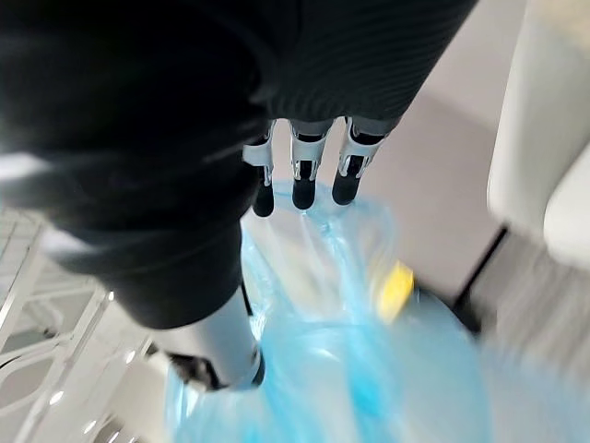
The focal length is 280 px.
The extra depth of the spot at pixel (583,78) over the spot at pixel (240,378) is 507 mm.
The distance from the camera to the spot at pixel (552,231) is 636 mm.
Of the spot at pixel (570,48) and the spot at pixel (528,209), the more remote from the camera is the spot at pixel (528,209).
